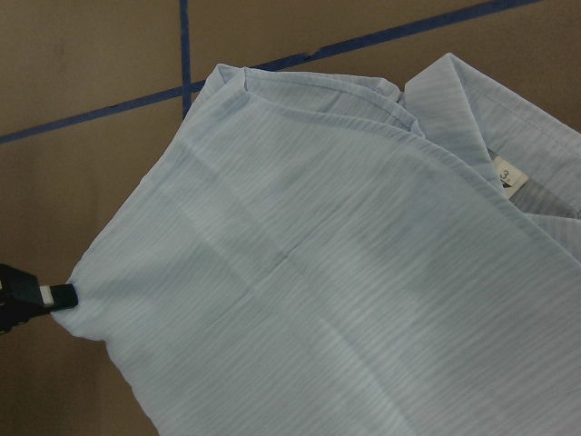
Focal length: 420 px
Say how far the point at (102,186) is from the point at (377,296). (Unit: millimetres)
around 296 mm
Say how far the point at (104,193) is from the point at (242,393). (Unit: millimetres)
around 239 mm
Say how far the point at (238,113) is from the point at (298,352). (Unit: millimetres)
around 208 mm
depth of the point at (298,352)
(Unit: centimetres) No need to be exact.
around 33 cm
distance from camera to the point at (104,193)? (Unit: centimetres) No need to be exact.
around 43 cm
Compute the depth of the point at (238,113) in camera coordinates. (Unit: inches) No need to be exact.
around 15 in
